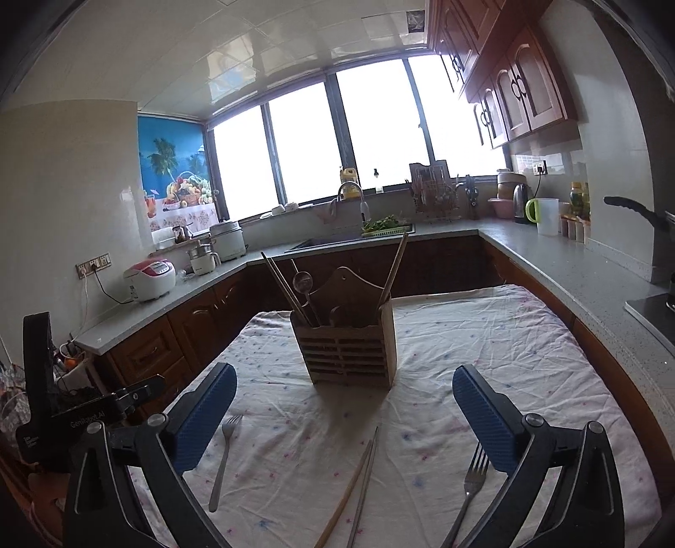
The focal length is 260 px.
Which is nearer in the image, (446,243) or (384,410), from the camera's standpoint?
(384,410)

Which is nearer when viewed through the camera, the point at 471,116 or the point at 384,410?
the point at 384,410

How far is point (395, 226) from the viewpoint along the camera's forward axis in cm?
151.1

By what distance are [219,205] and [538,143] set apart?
2.677m

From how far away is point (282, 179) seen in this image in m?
2.149

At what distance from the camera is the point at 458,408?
308mm

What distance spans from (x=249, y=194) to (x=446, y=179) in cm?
175.2

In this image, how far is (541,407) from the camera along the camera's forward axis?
0.814 feet

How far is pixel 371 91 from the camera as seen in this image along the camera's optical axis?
5.513 feet

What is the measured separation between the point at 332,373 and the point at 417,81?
7.365 feet

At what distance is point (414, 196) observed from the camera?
1.569 metres

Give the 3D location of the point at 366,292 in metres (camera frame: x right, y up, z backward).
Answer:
(0.037, -0.005, -0.405)

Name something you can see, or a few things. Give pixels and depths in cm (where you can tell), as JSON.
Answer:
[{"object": "white flowered cloth", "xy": [506, 337], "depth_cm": 41.9}, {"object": "wooden slatted utensil holder", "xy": [348, 348], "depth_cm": 38.1}, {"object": "sink", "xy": [338, 239]}]

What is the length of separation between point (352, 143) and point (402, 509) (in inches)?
86.90

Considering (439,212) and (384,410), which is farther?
(439,212)

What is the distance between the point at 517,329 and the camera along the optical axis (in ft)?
1.413

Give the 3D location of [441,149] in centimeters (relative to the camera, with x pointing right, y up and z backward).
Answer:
(76.9, 109.4, -172.5)

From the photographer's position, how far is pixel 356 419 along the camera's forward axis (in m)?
0.337
